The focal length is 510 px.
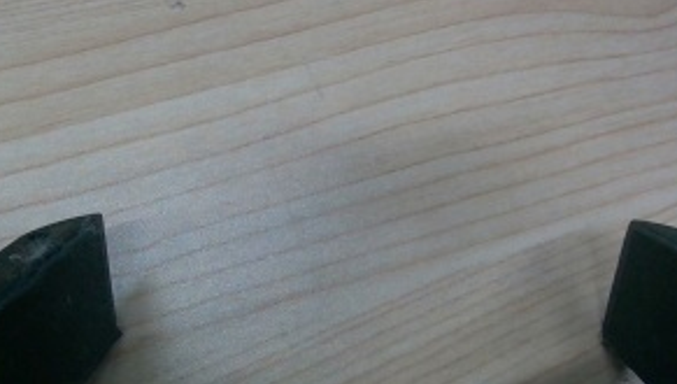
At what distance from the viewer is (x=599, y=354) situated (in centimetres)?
9.6

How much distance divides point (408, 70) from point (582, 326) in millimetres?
69

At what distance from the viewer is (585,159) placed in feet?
0.382

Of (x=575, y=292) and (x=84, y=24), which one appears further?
(x=84, y=24)

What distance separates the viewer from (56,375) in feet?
0.218

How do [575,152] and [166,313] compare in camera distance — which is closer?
[166,313]

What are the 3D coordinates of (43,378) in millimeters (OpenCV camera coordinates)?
(-39, 25, 64)

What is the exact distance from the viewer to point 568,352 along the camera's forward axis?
0.315 ft

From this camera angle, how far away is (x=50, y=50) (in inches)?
4.88

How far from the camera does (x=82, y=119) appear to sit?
0.115m

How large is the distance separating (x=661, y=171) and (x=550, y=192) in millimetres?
27

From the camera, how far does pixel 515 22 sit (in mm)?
135

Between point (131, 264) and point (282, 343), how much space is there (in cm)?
3.5

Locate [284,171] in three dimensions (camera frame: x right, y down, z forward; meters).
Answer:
(-0.012, -0.004, 0.111)

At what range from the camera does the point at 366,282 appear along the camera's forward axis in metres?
0.100

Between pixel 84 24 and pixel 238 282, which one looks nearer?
pixel 238 282

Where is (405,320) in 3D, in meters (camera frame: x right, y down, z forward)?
(0.013, 0.025, 0.097)

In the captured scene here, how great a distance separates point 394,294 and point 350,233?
1.5 cm

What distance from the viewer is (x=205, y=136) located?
0.114m

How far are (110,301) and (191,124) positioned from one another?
0.048m
